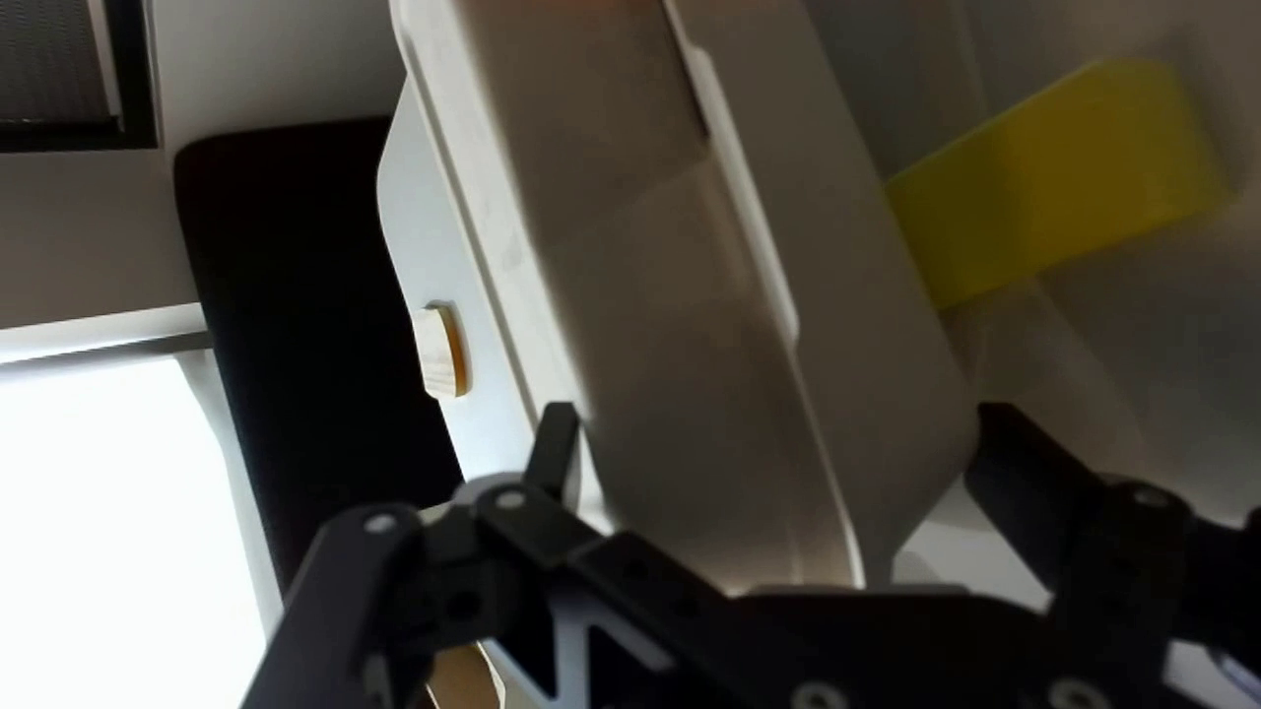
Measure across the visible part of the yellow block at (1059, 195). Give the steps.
Actual size ≈ 3.1 cm
Endpoints: (1023, 101), (1083, 255)
Size in pixels = √((1083 − 1023)² + (255 − 101)²) = 165 px
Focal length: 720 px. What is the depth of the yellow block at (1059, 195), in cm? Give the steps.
Depth = focal length × actual size / size in pixels = 720 × 3.1 / 165 = 13.5 cm
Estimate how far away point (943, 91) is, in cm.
17.7
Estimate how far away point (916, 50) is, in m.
0.180
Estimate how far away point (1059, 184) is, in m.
0.133
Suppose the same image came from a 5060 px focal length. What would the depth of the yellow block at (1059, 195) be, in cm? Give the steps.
Depth = focal length × actual size / size in pixels = 5060 × 3.1 / 165 = 95.1 cm
